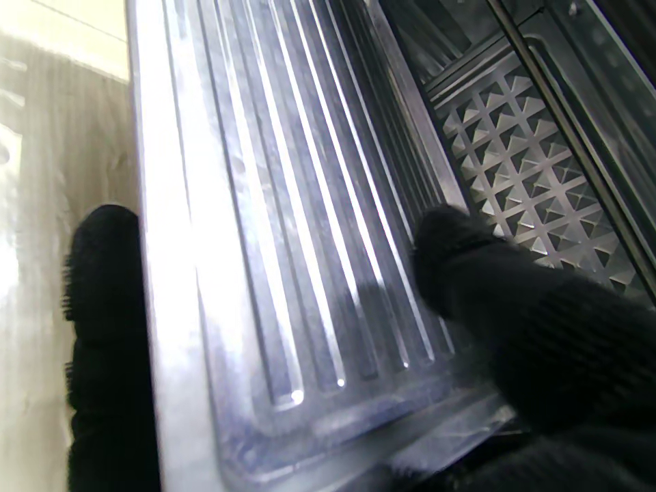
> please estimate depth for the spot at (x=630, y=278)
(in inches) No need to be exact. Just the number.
8
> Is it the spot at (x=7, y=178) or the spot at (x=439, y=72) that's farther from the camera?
spot at (x=439, y=72)
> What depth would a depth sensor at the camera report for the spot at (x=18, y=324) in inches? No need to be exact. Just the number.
5
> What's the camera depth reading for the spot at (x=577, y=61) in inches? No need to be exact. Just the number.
9
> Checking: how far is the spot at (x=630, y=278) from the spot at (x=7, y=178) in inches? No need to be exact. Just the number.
12
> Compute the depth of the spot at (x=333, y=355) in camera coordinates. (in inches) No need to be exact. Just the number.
4
